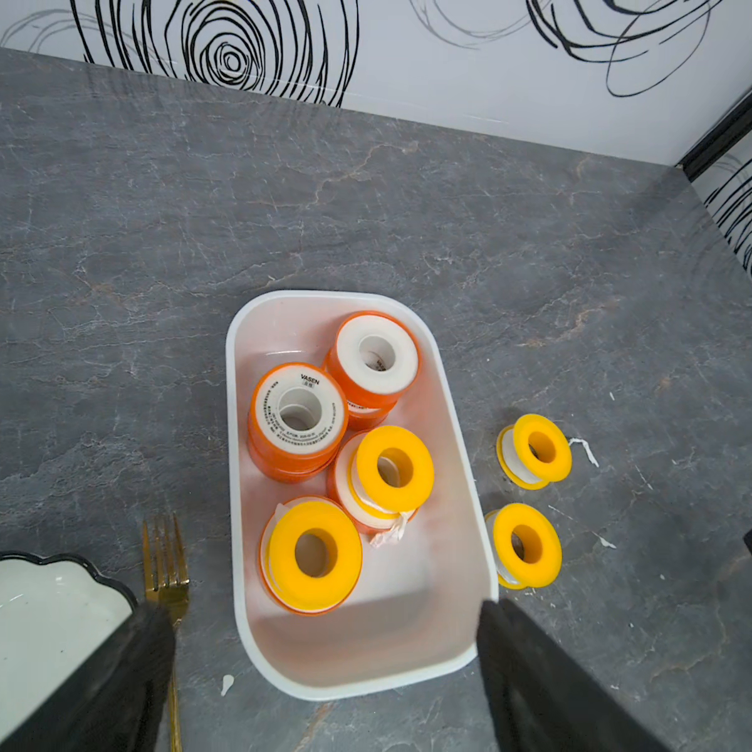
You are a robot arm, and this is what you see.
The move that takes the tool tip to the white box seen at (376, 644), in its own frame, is 36mm to the right, 193mm down and 118mm forward.
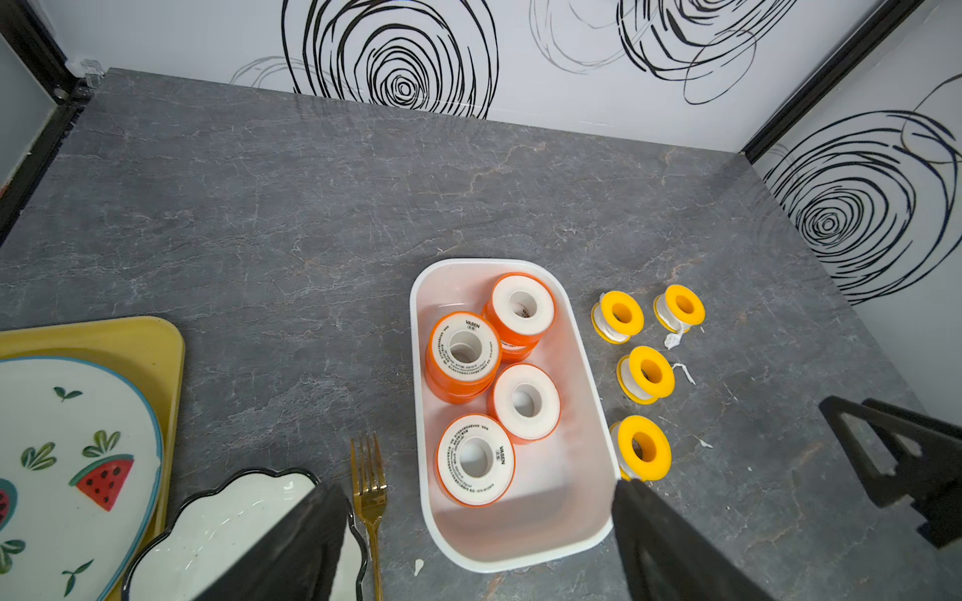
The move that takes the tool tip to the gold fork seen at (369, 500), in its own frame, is 91mm to the left, 176mm down and 119mm forward.
